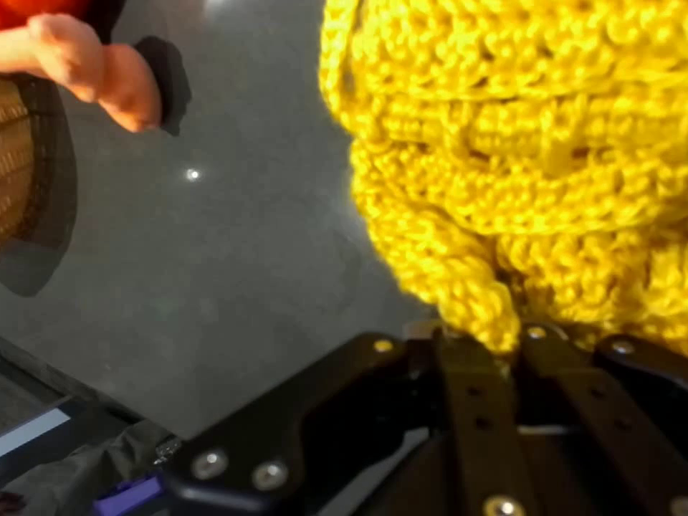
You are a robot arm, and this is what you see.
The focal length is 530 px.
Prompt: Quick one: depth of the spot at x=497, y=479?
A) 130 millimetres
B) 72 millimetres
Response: B) 72 millimetres

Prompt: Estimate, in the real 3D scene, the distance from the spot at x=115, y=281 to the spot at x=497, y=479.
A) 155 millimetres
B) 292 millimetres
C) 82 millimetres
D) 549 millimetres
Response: B) 292 millimetres

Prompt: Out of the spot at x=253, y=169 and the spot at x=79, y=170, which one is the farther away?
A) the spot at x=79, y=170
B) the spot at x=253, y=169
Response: A) the spot at x=79, y=170

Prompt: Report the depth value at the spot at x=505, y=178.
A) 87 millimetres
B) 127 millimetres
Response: B) 127 millimetres

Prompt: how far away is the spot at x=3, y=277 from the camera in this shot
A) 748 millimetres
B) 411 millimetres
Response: B) 411 millimetres

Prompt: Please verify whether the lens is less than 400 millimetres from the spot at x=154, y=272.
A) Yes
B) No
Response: A) Yes

